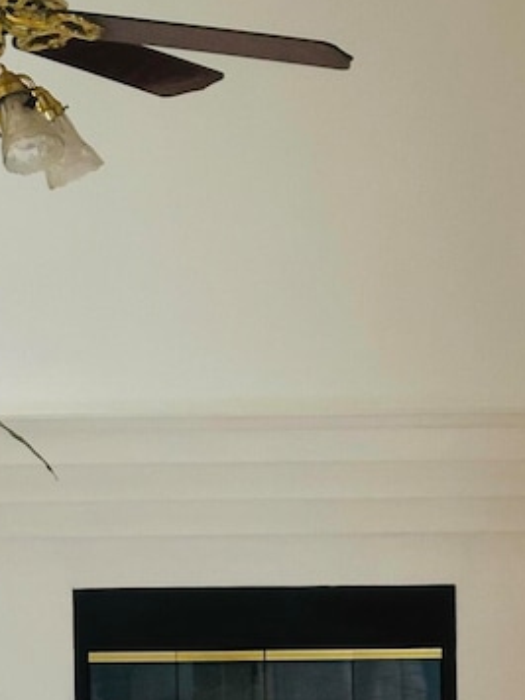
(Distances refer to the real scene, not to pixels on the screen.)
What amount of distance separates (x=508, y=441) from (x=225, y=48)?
2361 mm

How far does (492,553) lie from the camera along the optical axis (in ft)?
15.1

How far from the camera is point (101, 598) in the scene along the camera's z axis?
4631 mm

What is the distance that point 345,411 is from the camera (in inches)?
174

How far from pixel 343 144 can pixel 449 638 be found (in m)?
1.21

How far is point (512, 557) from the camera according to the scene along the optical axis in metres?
4.62

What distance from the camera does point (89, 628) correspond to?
4635 millimetres

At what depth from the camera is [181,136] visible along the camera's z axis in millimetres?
4668

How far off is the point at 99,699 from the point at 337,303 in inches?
43.9

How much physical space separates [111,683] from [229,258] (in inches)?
41.9

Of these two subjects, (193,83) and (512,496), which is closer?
(193,83)

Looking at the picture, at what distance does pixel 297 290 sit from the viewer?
4.64m

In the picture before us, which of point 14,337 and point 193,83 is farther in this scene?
point 14,337

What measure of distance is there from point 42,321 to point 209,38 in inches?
97.6

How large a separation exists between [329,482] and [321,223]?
626 mm

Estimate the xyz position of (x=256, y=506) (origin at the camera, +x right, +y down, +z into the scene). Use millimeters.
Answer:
(-14, 368, 4557)

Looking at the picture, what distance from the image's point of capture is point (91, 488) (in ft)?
14.9

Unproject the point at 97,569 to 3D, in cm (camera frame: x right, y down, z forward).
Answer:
(-40, 53, 462)

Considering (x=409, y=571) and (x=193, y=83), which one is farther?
(x=409, y=571)

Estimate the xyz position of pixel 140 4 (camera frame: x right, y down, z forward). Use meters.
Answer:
(-0.29, -0.83, 4.67)

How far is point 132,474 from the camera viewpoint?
4517 millimetres
